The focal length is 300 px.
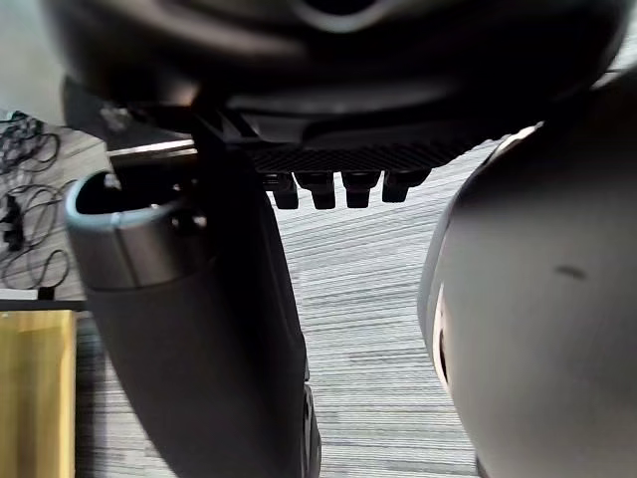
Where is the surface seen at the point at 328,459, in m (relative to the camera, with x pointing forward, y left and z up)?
(0.559, -0.007, -0.403)

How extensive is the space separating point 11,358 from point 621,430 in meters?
0.977

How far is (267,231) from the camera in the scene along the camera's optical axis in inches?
2.39

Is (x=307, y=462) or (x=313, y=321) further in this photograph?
(x=313, y=321)

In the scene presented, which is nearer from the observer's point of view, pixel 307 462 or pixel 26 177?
pixel 307 462

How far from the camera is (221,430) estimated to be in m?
0.055

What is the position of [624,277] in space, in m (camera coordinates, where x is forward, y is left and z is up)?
(0.056, -0.057, -0.006)

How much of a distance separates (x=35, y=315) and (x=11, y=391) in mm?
170

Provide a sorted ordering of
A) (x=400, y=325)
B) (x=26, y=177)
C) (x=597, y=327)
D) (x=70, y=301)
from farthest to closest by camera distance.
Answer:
(x=26, y=177)
(x=70, y=301)
(x=400, y=325)
(x=597, y=327)

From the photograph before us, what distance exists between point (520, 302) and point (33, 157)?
163.6cm

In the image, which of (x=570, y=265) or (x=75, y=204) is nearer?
(x=75, y=204)

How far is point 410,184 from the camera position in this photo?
0.374 ft

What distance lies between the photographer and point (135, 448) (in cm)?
73.1

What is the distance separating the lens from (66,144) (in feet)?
3.516

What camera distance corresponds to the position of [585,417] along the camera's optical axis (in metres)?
0.069

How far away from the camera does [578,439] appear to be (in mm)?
70

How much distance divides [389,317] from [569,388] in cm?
50.5

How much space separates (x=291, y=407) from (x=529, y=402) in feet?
0.219

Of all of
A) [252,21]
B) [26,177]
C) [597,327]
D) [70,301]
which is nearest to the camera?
[252,21]

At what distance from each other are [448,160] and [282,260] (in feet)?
0.160

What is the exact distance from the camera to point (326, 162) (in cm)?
7.0

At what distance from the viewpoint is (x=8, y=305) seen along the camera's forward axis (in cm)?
61.6

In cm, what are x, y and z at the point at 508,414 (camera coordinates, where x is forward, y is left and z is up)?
(8.8, -5.4, -5.0)
